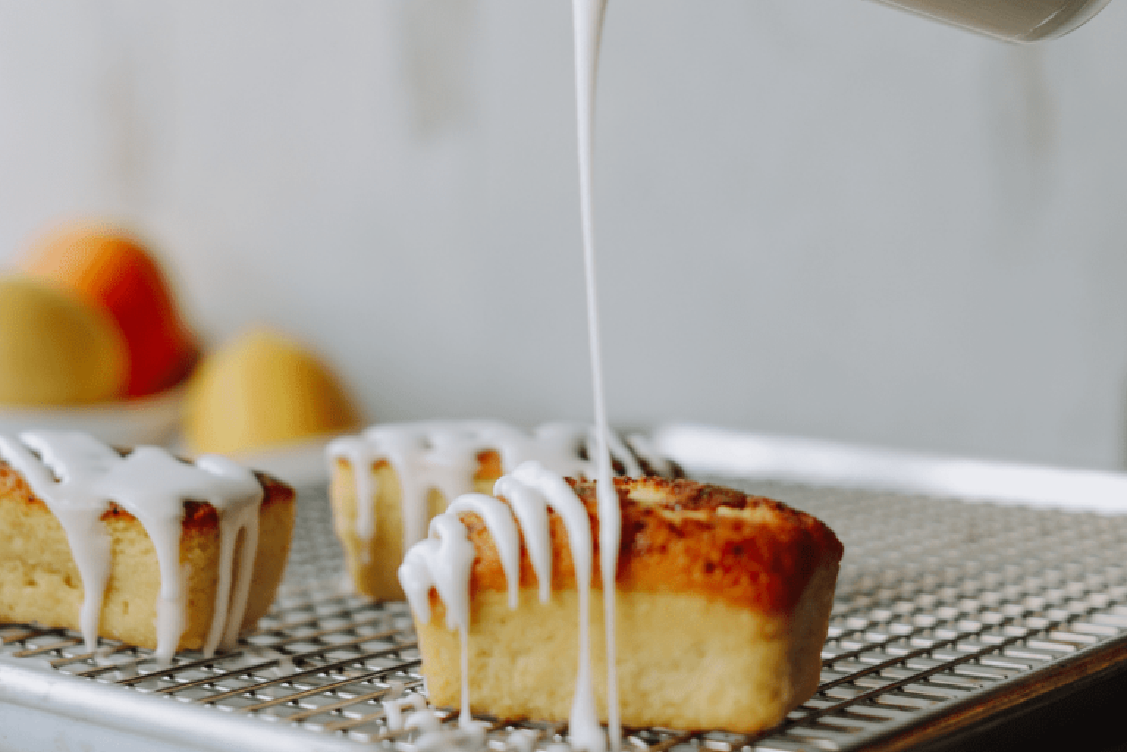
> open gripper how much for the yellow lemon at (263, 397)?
61 mm.
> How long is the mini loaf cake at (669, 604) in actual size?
83 mm.
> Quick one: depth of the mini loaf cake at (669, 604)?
365 mm.
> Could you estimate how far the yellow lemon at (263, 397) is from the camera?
702 mm.
